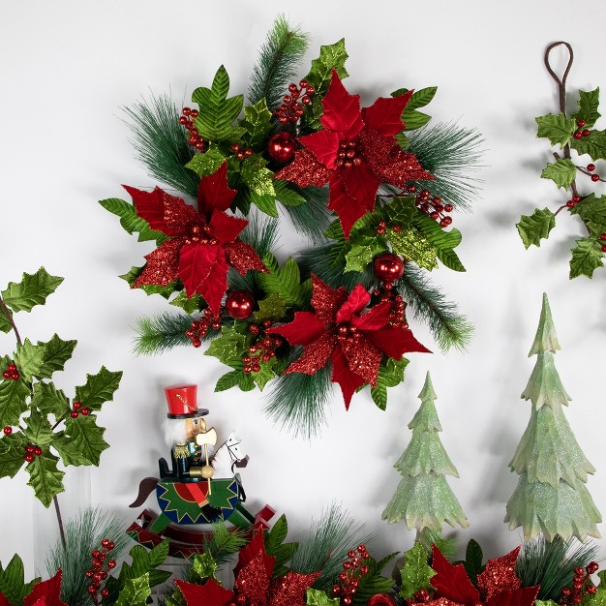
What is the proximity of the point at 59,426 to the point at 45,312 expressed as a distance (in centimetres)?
19

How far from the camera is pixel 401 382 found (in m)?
1.07

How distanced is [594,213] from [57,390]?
2.83 feet

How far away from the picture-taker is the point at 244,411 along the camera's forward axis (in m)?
1.08

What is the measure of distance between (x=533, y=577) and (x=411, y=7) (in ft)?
2.95

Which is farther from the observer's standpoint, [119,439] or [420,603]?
[119,439]

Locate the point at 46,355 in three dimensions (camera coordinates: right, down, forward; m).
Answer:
(-0.38, 0.08, 0.98)

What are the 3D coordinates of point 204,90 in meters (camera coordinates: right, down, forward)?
(-0.14, -0.31, 0.94)

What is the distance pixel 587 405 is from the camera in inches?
42.1

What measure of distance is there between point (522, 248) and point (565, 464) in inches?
13.4

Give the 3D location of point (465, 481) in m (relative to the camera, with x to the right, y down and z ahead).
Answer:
(0.27, 0.30, 1.09)

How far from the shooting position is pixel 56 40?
1.04 metres

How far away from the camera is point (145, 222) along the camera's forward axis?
0.99 m

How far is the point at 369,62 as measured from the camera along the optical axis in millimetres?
1021

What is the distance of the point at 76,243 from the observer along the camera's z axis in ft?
3.51

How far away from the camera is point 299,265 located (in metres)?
1.05

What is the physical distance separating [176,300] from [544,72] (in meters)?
0.67

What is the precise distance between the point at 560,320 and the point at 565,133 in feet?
0.97

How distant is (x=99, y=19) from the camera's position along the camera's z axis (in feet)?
3.40
